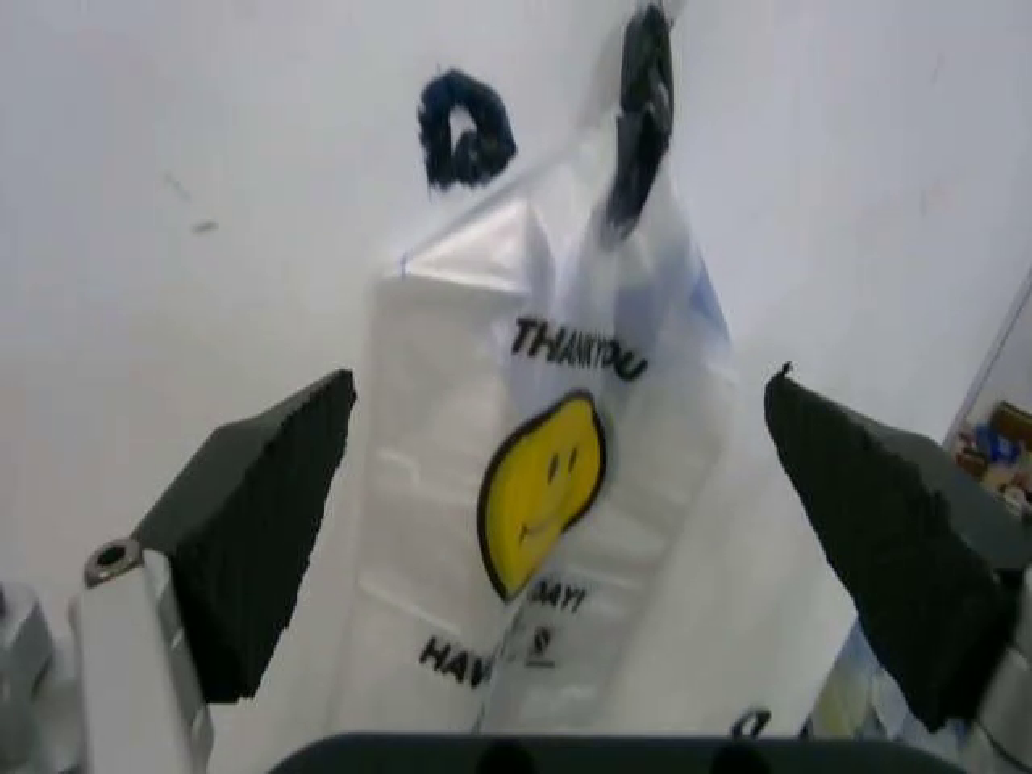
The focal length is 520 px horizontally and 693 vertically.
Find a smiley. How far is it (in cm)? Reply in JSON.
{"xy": [545, 471], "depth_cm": 33.3}
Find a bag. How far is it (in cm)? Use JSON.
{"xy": [545, 391], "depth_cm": 31.8}
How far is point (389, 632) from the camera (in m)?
0.343
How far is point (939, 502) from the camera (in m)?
0.080
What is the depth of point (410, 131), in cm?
31.4
